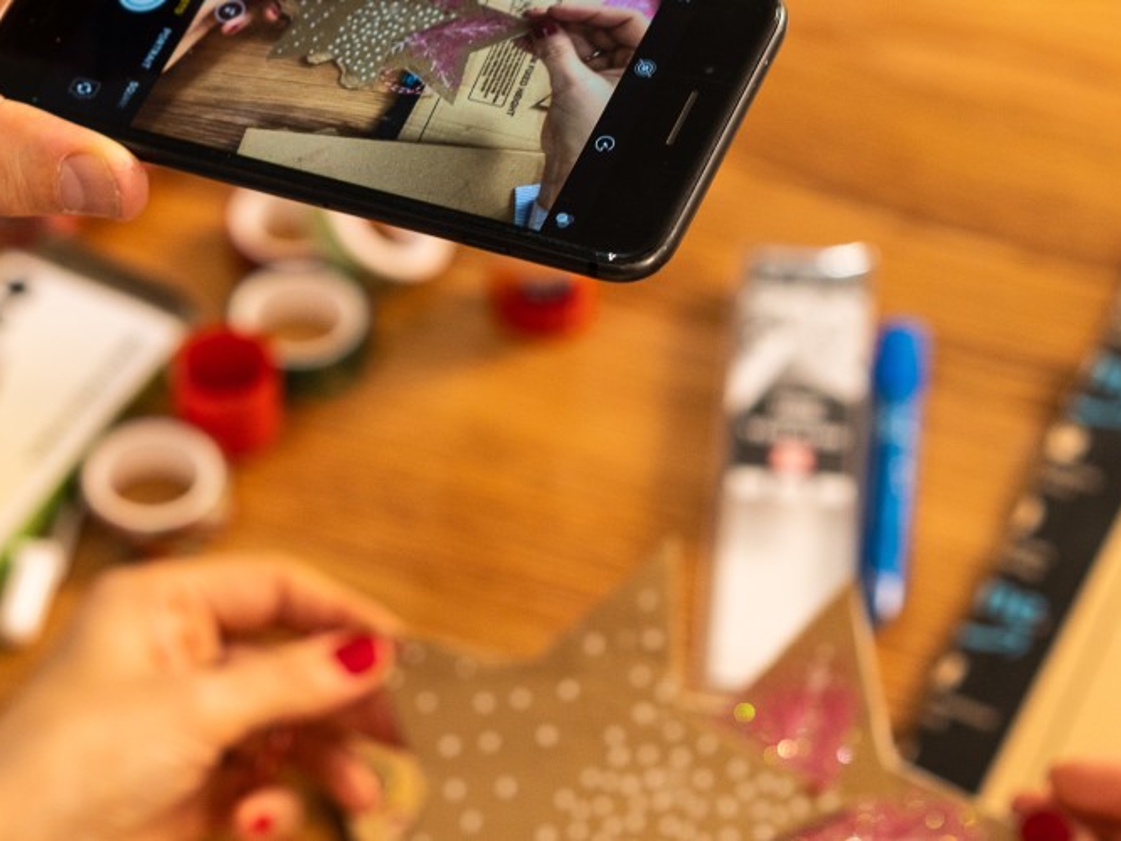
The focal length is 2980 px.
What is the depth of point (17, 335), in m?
1.272
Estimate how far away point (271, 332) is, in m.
1.284
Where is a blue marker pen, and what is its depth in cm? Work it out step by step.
Pixel: (892, 463)
Edges: (877, 626), (908, 318)
Apparent size = √((908 - 877)² + (626 - 318)²) = 310 px
True size ≈ 12.5 cm
Distance from the camera = focal length × true size / apparent size = 2980 × 12.5 / 310 = 120.2 cm
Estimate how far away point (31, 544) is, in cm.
121.0
